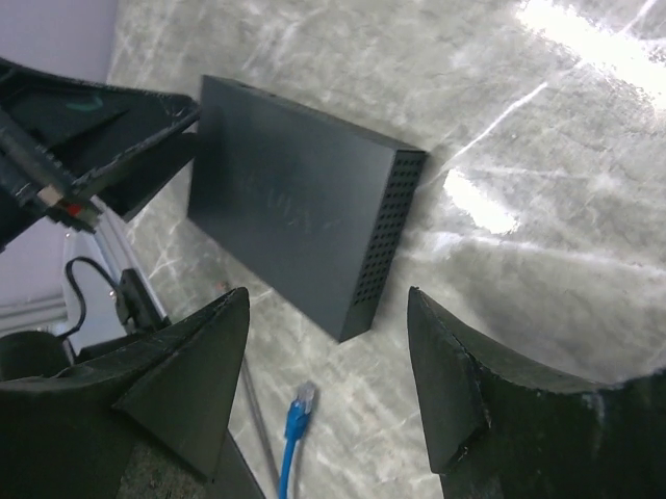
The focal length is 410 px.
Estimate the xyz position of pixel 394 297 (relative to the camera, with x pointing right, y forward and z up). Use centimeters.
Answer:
(2.7, 20.8, -2.6)

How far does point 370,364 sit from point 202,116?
18.4cm

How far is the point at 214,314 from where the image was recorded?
0.370 ft

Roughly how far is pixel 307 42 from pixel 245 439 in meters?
0.295

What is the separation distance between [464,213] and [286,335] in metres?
0.150

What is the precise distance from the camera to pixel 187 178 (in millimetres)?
336

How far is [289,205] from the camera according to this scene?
214 millimetres

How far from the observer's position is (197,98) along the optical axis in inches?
12.24

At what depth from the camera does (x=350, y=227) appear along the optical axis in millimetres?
188

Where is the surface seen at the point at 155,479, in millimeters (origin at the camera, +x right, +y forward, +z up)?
(-36, 78, -45)

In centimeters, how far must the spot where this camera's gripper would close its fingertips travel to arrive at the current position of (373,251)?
4.5

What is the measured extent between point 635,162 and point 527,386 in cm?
11.1

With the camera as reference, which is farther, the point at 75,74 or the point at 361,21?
the point at 75,74

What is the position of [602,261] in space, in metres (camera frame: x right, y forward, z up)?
(0.092, 0.143, -0.005)

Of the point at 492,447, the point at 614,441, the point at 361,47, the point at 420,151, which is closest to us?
the point at 614,441

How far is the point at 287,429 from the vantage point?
0.266 m

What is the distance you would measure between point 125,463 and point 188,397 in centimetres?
2.4

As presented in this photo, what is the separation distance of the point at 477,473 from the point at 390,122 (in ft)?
0.520

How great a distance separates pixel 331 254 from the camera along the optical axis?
19.8cm

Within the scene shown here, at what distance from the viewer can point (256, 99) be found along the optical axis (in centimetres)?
22.1

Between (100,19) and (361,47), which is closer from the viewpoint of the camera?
(361,47)

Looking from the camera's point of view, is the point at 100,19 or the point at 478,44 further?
the point at 100,19

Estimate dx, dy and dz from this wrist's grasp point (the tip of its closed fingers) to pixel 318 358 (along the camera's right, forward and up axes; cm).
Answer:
(-0.8, 10.4, -5.0)

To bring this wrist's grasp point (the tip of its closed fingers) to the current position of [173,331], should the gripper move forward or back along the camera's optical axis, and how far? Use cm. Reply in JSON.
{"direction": "back", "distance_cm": 4.8}

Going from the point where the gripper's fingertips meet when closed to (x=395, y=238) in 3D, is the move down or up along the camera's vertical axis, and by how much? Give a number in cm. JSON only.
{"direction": "up", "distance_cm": 2.3}

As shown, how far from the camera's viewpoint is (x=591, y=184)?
0.466ft

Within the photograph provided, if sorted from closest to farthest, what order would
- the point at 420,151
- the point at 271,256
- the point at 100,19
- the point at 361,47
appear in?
the point at 420,151, the point at 361,47, the point at 271,256, the point at 100,19
